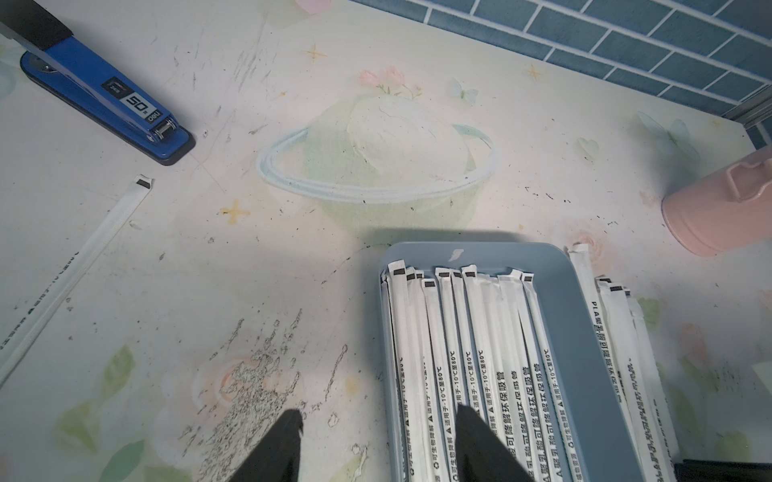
Relative to the gripper's fingertips, the blue stapler seen at (103,100) is positioned 20.8cm to the left, 9.6cm up and 17.3cm forward.
The single straw seen at (83,258) lies ahead of the gripper tips, along the gripper axis, by 11.8cm.
Relative to the jaws, the side-to-side position of the single straw seen at (83,258) is 22.0cm to the left.
